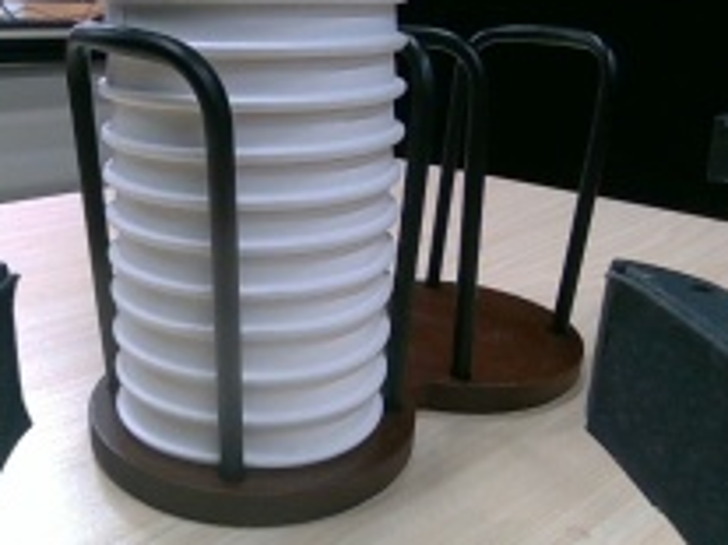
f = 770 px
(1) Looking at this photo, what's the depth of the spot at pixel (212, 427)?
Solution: 213 mm.
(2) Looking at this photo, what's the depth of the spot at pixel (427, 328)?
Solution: 328 mm.
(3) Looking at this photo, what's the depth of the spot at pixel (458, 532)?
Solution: 220 mm.
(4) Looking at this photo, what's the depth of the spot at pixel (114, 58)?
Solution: 189 mm.
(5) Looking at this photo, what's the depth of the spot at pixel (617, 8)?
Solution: 880 mm.
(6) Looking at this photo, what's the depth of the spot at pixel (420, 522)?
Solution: 222 mm.
